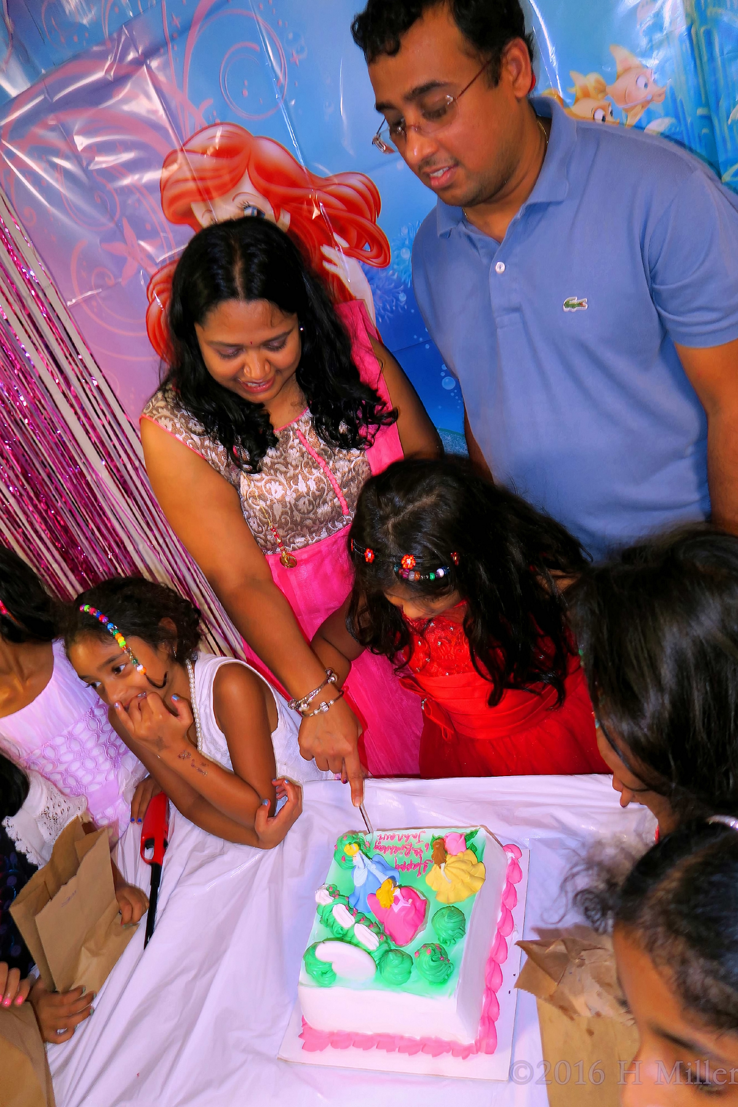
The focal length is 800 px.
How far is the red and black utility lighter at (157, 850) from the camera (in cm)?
150.3
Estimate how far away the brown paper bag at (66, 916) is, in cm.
124.2
